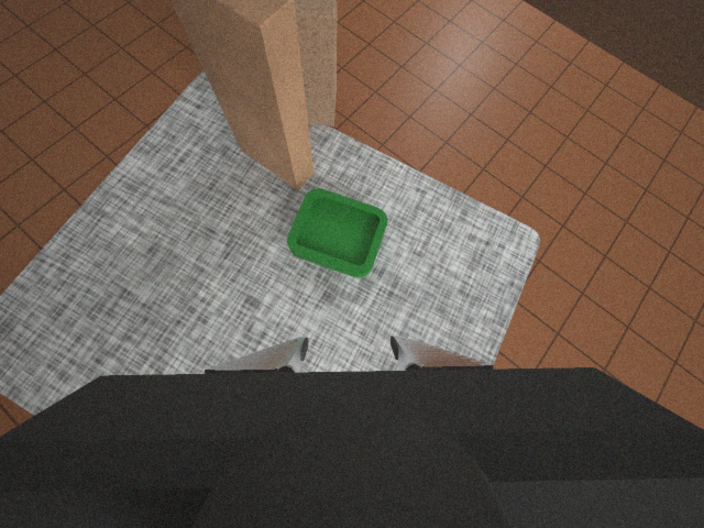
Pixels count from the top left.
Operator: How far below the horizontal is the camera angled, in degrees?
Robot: 74°
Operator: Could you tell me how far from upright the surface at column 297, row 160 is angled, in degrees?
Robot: 0°
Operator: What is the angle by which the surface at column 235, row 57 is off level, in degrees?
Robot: 90°
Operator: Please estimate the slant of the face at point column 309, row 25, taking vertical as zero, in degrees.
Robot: 0°
